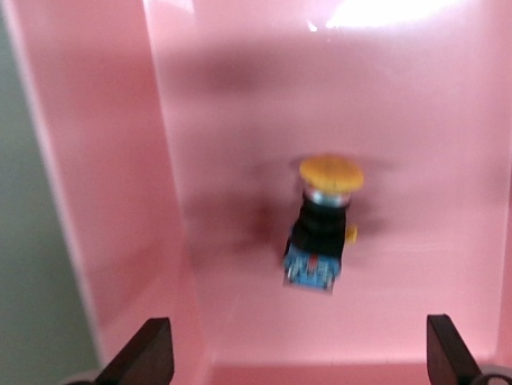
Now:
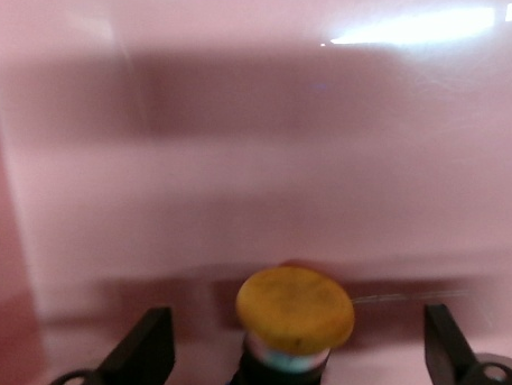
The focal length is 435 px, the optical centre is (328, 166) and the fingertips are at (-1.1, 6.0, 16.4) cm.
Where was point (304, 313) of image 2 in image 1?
[336, 177]
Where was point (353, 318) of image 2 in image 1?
[363, 180]
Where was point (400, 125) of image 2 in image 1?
[386, 72]
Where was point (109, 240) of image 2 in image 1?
[221, 148]
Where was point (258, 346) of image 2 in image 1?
[312, 193]
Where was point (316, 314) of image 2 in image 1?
[344, 175]
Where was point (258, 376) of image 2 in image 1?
[313, 209]
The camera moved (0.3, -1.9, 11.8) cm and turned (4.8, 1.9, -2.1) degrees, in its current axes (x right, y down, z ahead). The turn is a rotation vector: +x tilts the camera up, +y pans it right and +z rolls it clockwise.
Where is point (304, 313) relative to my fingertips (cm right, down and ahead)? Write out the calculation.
Same point in image 1: (336, 177)
Lens distortion: small
Corrected for the turn = (336, 177) rotated by (-4.8, -1.9, 2.1) degrees = (320, 214)
Shift in y = 214 - 313 = -99 px
Pixels from centre = 214 - 166 = 48 px
Depth = (focal length * move down - pixels from centre * move ahead) / shift = (435 * (-1.9) - 48 * 11.8) / (-99) = (-826.5 - 566.4) / (-99) = -1392.9 / (-99) = 14.1 cm
Right of the camera = (x - centre x) * depth / focal length = (304 - 328) * 14.1 / 435 = -0.8 cm
Down from the camera = (y - centre y) * depth / focal length = (313 - 166) * 14.1 / 435 = 4.8 cm
Offset = (right, down, depth) - fingertips = (-0.8, 4.8, 14.1) - (-1.1, 6.0, 16.4) = (0.3, -1.2, -2.3) cm
Between the fingers? maybe
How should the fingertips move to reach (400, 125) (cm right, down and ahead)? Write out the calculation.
Same point in image 1: (386, 72)
Lens distortion: small
Corrected for the turn = (386, 72) rotated by (-4.8, -1.9, 2.1) degrees = (373, 112)
Shift in x = 373 - 400 = -27 px
Pixels from centre = 373 - 328 = 45 px
Depth = (focal length * move right - pixels from centre * move ahead) / shift = (435 * 0.3 - 45 * 11.8) / (-27) = (130.5 - 531) / (-27) = -400.5 / (-27) = 14.8 cm
Right of the camera = (x - centre x) * depth / focal length = (400 - 328) * 14.8 / 435 = 2.4 cm
Down from the camera = (y - centre y) * depth / focal length = (125 - 166) * 14.8 / 435 = -1.4 cm
Offset = (right, down, depth) - fingertips = (2.4, -1.4, 14.8) - (-1.1, 6.0, 16.4) = (3.5, -7.4, -1.6) cm
Between the fingers? no
